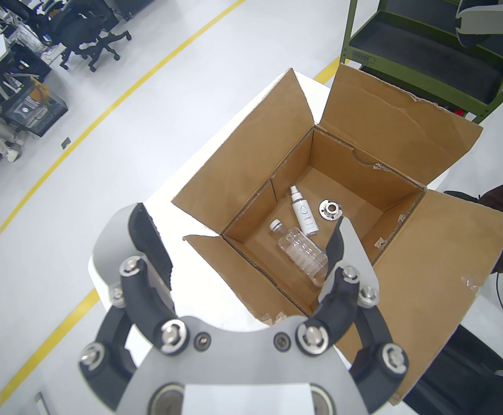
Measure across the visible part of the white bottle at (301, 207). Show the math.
True size ≈ 13.5 cm
Opposite edges: (292, 186), (312, 234)
Size in pixels = √((312 - 292)² + (234 - 186)²) = 52 px
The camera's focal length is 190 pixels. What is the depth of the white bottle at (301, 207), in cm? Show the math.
Distance from the camera = focal length · true size / size in pixels = 190 · 13.5 / 52 = 49.3 cm
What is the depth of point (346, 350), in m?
0.247
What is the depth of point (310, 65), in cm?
144.7
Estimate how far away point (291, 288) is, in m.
0.455
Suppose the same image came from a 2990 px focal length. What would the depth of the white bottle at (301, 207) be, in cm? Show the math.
Distance from the camera = focal length · true size / size in pixels = 2990 · 13.5 / 52 = 776.2 cm
